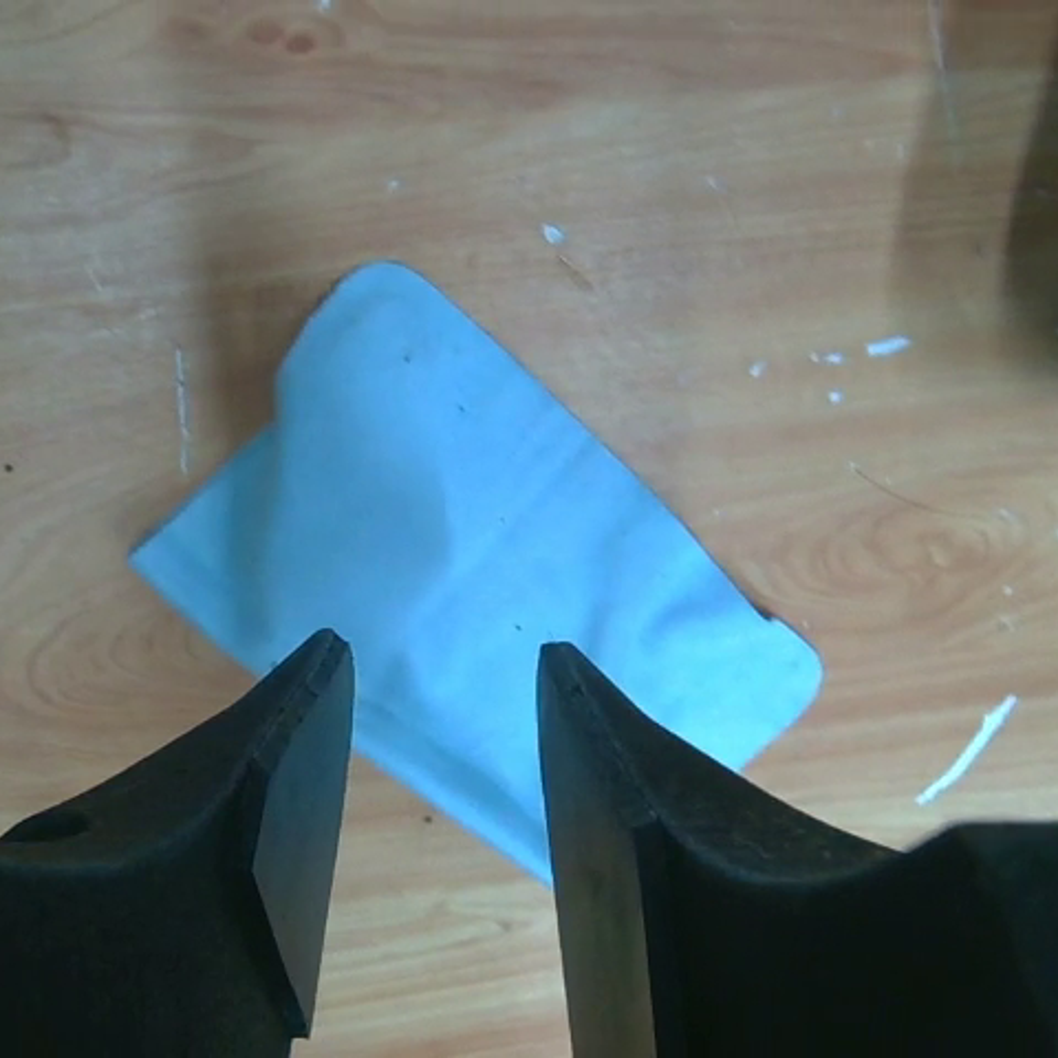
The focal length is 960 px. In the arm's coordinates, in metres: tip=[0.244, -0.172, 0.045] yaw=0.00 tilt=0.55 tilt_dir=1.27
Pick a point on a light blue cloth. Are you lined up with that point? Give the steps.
Light blue cloth: at (424, 519)
Where the gripper would land: (411, 573)
Error right in the picture ≈ 0.003 m
Error up in the picture ≈ 0.011 m
Picture right, in the arm's axes = (cos(yaw), sin(yaw)) = (cos(0.00), sin(0.00)) = (1.000, 0.000)
Picture up, in the arm's axes = (-sin(yaw), cos(yaw)) = (0.000, 1.000)
Move = error right × picture right + error up × picture up = 0.003 × (1.000, 0.000) + 0.011 × (0.000, 1.000) = (0.003, 0.011) m
Goal = tip + move = (0.244, -0.172) + (0.003, 0.011) = (0.247, -0.161) m
Length of the move = √(0.003² + 0.011²) = 0.011 m
Lined up (within 0.02 m)? 0.011 < 0.02, so yes
